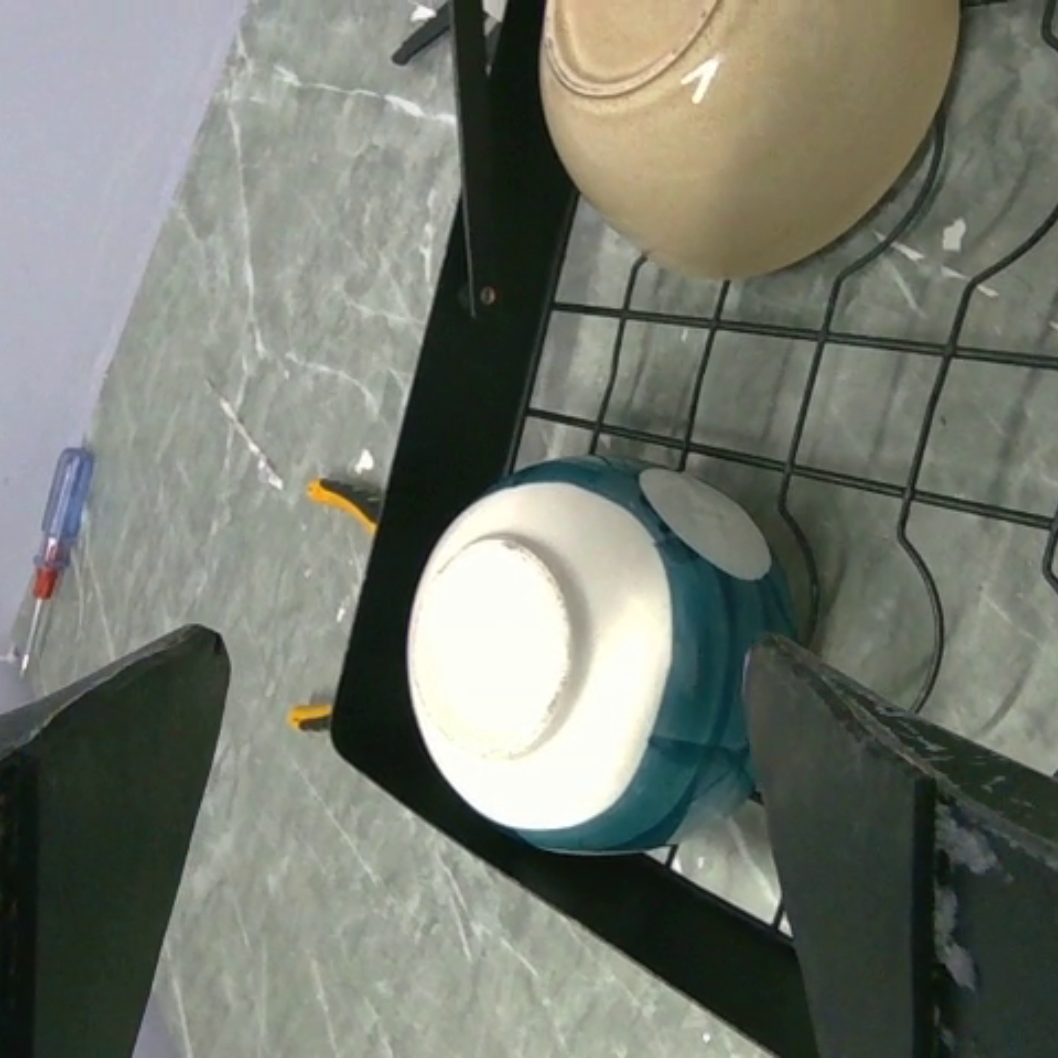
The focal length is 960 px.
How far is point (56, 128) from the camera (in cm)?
53.2
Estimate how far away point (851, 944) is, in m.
0.101
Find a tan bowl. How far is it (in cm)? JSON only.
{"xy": [739, 111], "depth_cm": 22.7}
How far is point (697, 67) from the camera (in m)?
0.224
